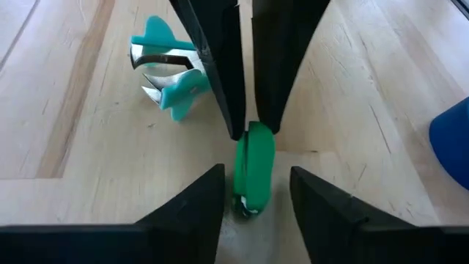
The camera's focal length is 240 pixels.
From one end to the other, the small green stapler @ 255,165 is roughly 0.04m.
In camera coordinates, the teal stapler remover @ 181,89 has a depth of 0.11m.
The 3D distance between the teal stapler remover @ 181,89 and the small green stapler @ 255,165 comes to 0.05m.
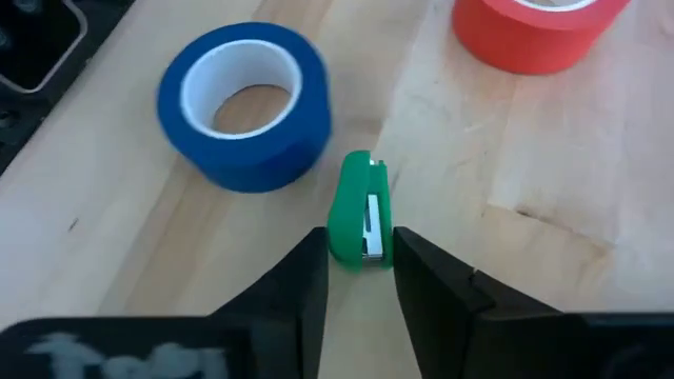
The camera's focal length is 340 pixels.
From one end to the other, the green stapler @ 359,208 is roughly 0.04m.
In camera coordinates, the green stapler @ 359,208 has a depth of 0.11m.
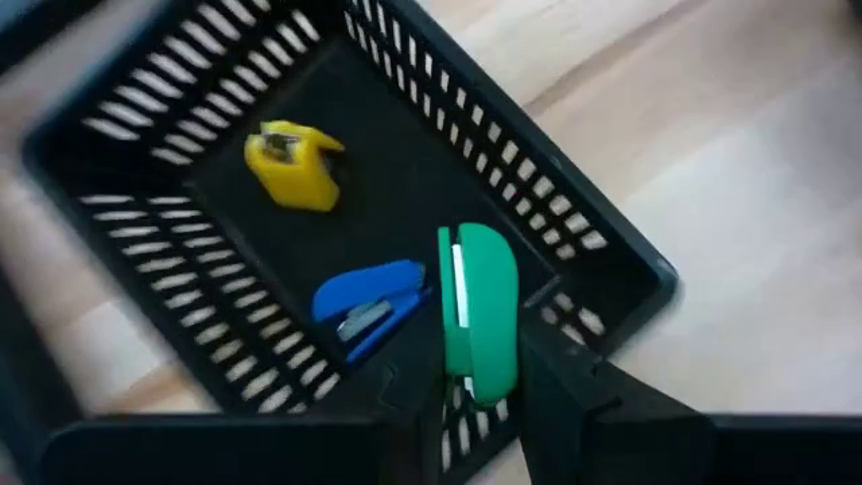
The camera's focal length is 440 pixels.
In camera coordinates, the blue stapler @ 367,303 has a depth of 0.15m.
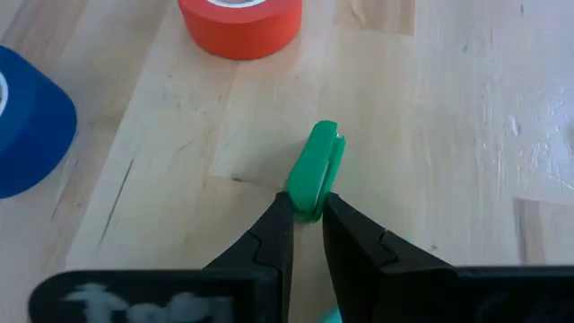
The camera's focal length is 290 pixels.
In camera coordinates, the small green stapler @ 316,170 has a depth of 0.11m.
